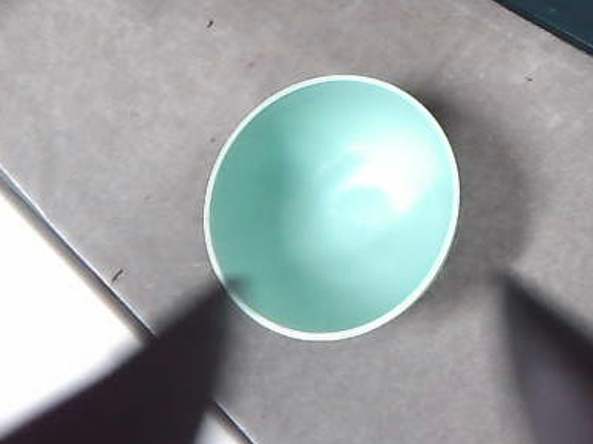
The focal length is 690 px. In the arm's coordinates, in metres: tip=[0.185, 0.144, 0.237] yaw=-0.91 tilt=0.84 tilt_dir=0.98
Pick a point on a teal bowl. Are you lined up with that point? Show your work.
Teal bowl: at (331, 207)
Where the gripper would land if it went straight down: (517, 381)
Gap right in the image ≈ -0.088 m
Gap up in the image ≈ 0.085 m
Image right, in the arm's axes = (cos(yaw), sin(yaw)) = (cos(-0.91), sin(-0.91)) = (0.614, -0.790)
Image up, in the arm's axes = (-sin(yaw), cos(yaw)) = (0.790, 0.614)
Move = gap right × image right + gap up × image up = -0.088 × (0.614, -0.790) + 0.085 × (0.790, 0.614) = (0.013, 0.122) m
New position = tip + move = (0.185, 0.144) + (0.013, 0.122) = (0.198, 0.266) m
Distance to move = √(0.013² + 0.122²) = 0.123 m
Lined up (within 0.02 m)? 0.123 ≥ 0.02, so no
